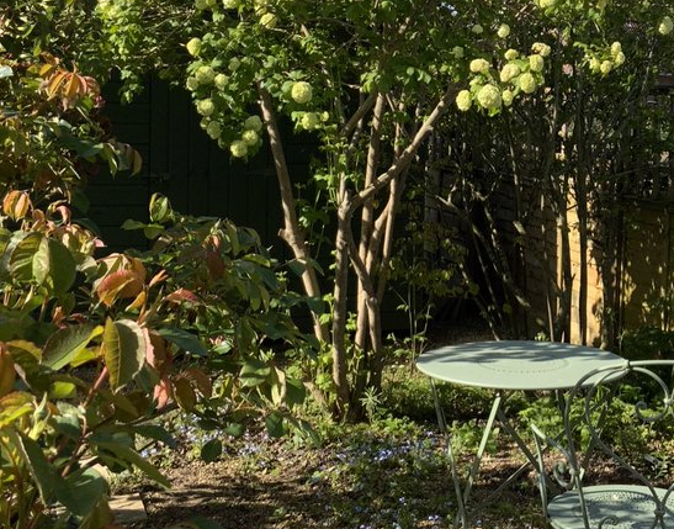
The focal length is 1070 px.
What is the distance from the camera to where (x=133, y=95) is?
563 centimetres

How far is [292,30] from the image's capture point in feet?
15.3

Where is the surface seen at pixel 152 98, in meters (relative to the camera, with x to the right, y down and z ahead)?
(-1.11, -1.02, 6.62)

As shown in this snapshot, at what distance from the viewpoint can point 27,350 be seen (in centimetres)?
135

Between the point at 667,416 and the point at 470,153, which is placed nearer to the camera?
the point at 667,416

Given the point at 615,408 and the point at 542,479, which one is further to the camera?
the point at 615,408

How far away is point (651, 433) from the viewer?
16.1 feet

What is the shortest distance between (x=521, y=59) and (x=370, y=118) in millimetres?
1665

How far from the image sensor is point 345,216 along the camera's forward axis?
5206 millimetres

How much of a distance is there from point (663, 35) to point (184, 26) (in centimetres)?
244

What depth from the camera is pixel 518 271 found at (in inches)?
277

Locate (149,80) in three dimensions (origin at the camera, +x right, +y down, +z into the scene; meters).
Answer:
(-1.12, -1.12, 6.58)

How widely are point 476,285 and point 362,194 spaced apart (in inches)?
70.3

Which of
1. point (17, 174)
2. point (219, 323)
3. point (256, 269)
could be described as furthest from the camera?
point (17, 174)

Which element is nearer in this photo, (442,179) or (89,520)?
(89,520)

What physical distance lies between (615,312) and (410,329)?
1265mm

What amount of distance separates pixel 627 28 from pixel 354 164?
5.49 ft

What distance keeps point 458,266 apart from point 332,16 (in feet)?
7.57

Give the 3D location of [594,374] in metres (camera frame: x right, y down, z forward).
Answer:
(0.75, 0.32, 3.07)

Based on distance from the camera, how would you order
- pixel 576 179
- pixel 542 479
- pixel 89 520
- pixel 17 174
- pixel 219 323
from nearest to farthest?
pixel 89 520
pixel 219 323
pixel 542 479
pixel 17 174
pixel 576 179

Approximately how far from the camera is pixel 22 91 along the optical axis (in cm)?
351

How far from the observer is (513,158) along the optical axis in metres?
5.91

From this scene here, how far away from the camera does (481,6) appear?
14.7ft
